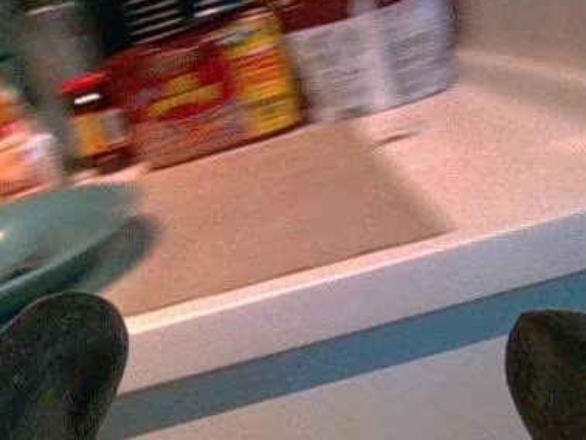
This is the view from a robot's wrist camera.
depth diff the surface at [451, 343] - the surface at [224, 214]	-10.4 centimeters
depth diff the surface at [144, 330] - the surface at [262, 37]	-29.4 centimeters
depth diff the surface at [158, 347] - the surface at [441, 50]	-29.6 centimeters
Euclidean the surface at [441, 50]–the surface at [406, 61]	3.4 centimeters
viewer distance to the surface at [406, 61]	60.2 centimeters
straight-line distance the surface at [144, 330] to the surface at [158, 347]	1.1 centimeters
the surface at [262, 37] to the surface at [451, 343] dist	36.9 centimeters
